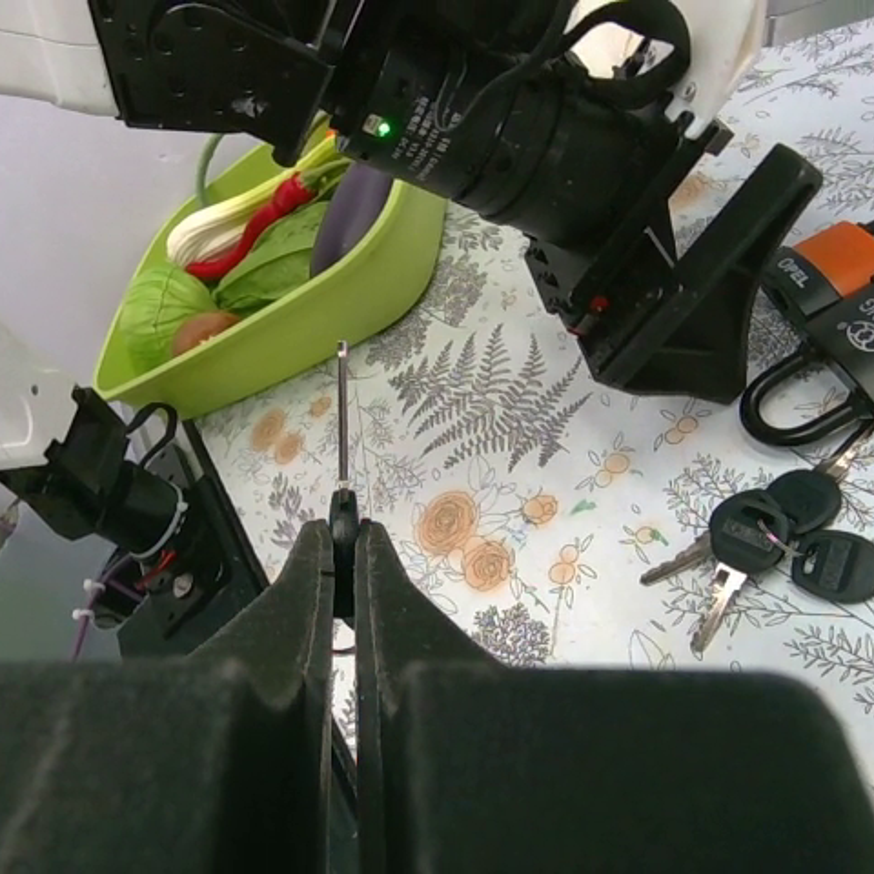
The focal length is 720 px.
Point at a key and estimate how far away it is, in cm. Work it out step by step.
Location: (842, 569)
Edge pixels: (864, 539), (864, 599)
Size in the image = 599 - 539 = 60 px
True size ≈ 2.2 cm
Distance = focal length * true size / size in the image = 720 * 2.2 / 60 = 26.4 cm
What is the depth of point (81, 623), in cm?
59.2
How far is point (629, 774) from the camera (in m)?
0.031
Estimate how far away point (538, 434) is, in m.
0.392
